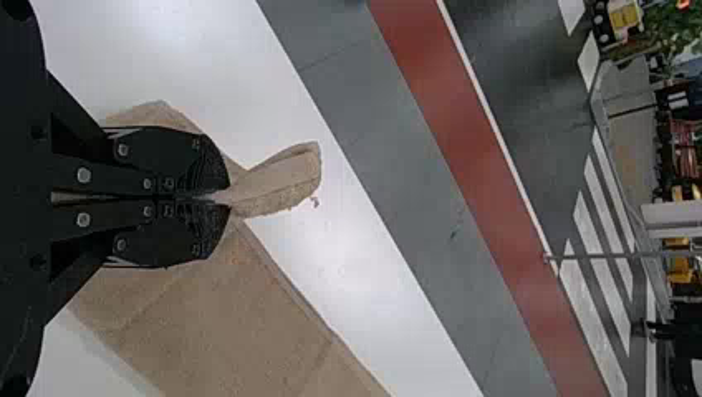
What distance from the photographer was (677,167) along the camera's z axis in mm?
8196

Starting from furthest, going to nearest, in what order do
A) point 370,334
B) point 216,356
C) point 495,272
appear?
1. point 495,272
2. point 370,334
3. point 216,356

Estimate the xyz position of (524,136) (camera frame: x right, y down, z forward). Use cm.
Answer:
(161.4, -56.6, 333.6)

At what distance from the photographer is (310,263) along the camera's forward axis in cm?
47.2

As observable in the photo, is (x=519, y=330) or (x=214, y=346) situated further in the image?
(x=519, y=330)

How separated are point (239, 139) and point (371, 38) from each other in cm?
174.4

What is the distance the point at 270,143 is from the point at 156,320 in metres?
0.239

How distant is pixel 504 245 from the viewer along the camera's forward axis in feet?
8.699

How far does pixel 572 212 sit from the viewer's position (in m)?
3.935

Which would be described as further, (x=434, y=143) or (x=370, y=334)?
(x=434, y=143)

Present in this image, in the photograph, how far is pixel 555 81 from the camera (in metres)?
4.429

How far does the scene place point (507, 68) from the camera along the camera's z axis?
3349 millimetres

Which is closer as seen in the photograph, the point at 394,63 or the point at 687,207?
the point at 394,63

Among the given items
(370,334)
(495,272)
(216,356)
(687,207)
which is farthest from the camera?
(687,207)

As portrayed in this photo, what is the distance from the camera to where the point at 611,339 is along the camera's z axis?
13.478 feet

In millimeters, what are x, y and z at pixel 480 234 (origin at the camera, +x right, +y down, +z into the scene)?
(880, 252, 2430)

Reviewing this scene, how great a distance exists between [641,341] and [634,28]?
546.4 cm

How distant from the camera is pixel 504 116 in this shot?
10.103 ft

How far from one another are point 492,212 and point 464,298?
76.3 centimetres

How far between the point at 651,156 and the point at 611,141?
11.716 feet

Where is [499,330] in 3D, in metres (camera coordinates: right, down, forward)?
(0.989, 0.891, 2.383)

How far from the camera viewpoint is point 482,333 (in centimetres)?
223.7

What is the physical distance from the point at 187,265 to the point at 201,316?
0.052 meters
